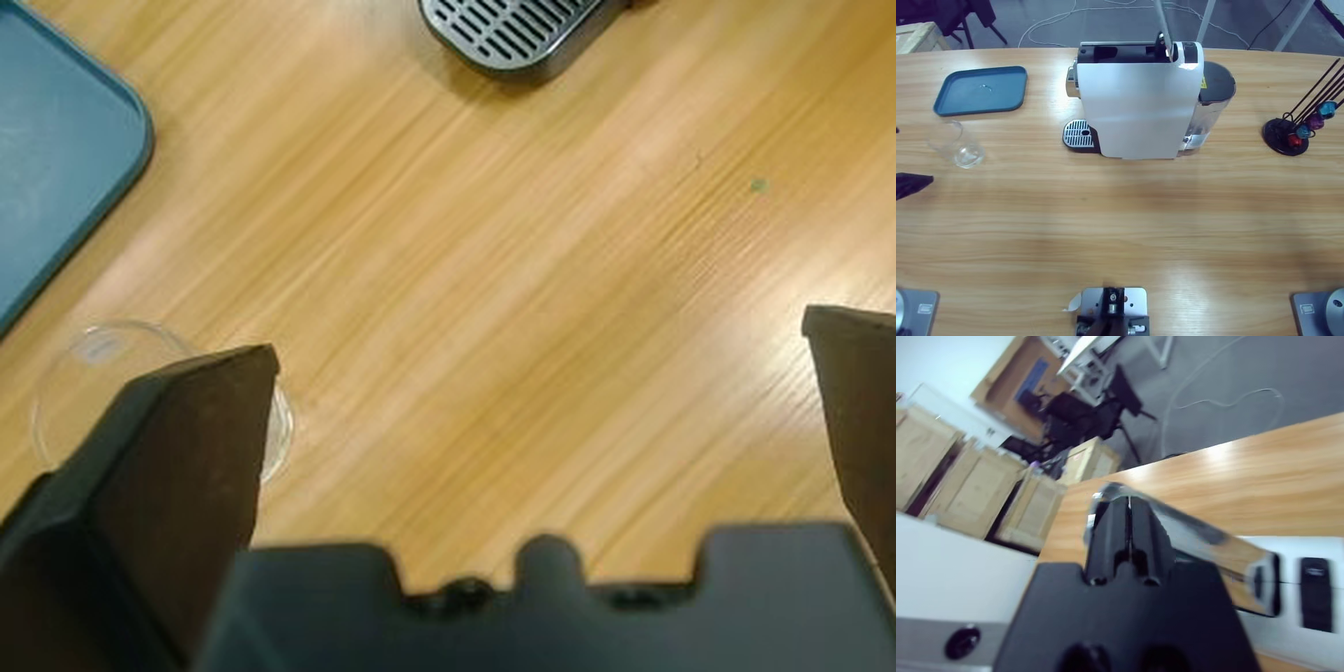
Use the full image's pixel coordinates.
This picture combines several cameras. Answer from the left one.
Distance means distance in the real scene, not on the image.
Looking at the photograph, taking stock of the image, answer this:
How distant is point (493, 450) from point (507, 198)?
129mm

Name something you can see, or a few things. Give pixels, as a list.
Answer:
- glass cup (98, 379)

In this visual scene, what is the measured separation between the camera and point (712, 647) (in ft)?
0.15

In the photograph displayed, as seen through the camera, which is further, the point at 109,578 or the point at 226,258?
the point at 226,258

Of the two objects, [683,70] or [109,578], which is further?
[683,70]

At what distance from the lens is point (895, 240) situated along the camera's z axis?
30.8 centimetres

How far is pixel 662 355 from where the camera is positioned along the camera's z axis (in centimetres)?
32.2

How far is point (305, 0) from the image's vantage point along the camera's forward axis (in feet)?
1.35

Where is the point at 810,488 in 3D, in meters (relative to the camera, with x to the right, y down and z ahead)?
(0.166, 0.070, 0.292)

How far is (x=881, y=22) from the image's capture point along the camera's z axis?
0.34 metres

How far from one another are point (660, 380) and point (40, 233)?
343mm

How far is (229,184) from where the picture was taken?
0.40 m

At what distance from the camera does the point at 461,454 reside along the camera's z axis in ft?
1.09

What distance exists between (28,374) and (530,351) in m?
0.27

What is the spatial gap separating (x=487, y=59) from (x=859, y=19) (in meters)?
0.19

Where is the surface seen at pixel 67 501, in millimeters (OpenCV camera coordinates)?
(-41, 18, 80)

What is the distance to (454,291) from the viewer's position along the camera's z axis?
1.161 feet

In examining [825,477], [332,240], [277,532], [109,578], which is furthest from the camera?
[332,240]
